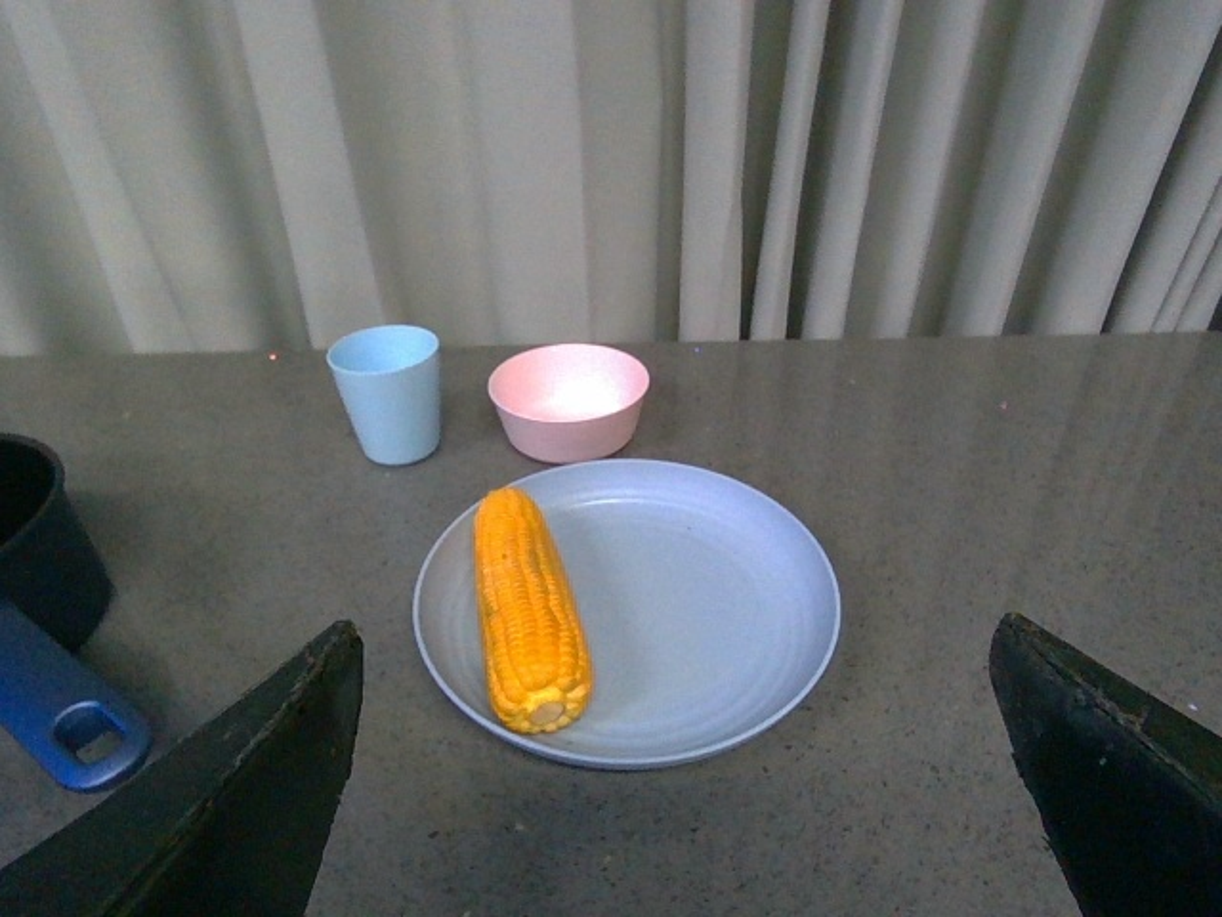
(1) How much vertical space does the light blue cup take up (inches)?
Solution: 3 inches
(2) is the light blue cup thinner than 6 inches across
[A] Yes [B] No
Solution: A
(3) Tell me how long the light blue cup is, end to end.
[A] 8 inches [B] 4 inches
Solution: B
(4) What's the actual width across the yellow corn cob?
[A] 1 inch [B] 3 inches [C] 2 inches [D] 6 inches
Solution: C
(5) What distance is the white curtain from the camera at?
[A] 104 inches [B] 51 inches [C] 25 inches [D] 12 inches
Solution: C
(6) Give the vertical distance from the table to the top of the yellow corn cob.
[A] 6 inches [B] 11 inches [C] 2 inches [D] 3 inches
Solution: C
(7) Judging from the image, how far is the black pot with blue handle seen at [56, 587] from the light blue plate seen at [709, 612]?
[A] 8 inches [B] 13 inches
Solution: B
